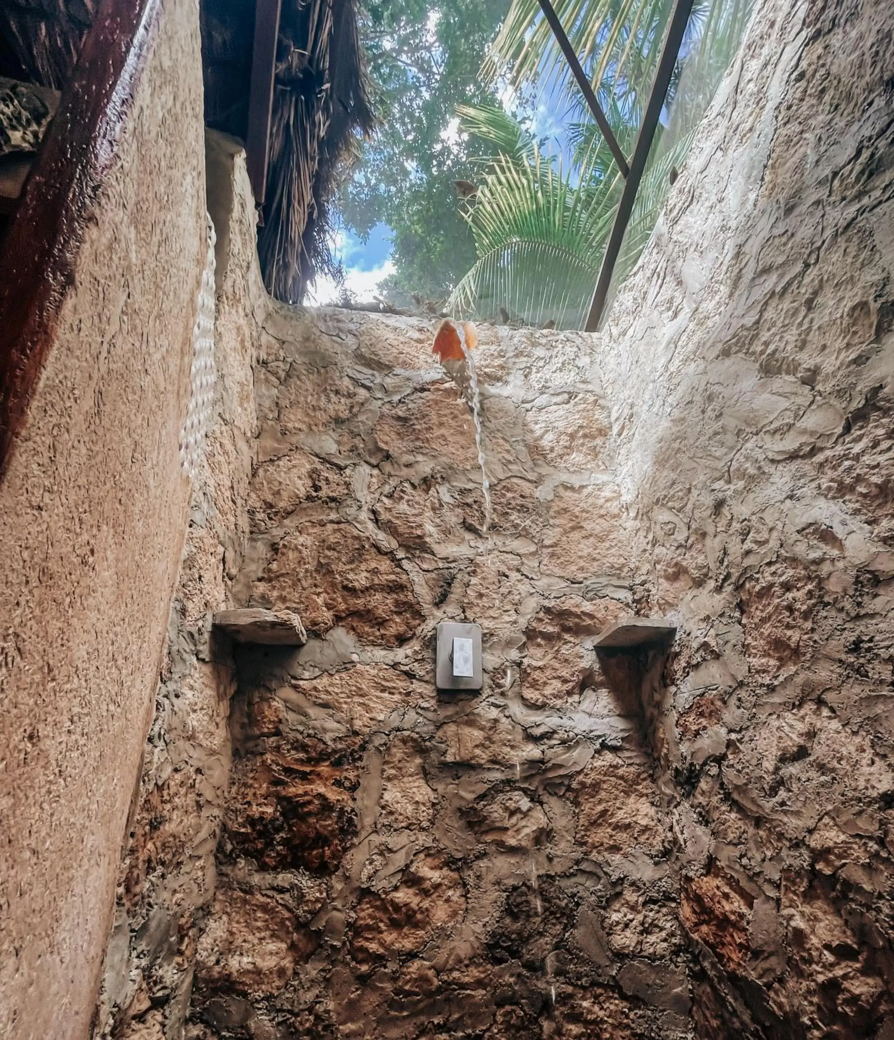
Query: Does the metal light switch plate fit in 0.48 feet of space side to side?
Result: yes
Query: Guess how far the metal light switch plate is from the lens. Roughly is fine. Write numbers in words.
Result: four feet
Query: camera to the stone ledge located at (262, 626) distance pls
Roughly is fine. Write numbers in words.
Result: four feet
